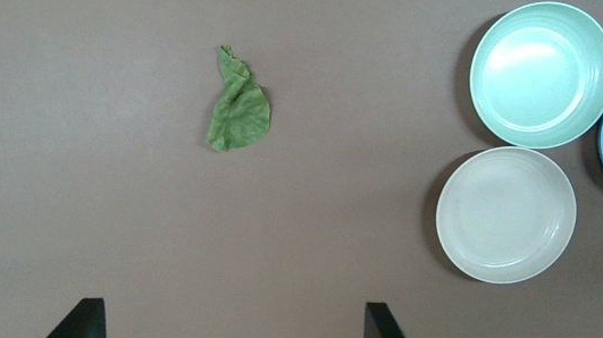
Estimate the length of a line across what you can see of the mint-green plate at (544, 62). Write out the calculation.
Physical size ≈ 19.8 cm
Edges: (542, 2), (542, 148)
Size in pixels = 148 - 2 = 146 px
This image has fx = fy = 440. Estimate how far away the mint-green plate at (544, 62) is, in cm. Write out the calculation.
Depth = focal length · physical size / size in pixels = 440 · 19.8 / 146 = 59.7 cm
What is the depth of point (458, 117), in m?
0.628
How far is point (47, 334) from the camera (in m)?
0.665
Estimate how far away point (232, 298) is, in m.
0.658
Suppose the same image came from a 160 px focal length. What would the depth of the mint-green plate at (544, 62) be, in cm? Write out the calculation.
Depth = focal length · physical size / size in pixels = 160 · 19.8 / 146 = 21.7 cm
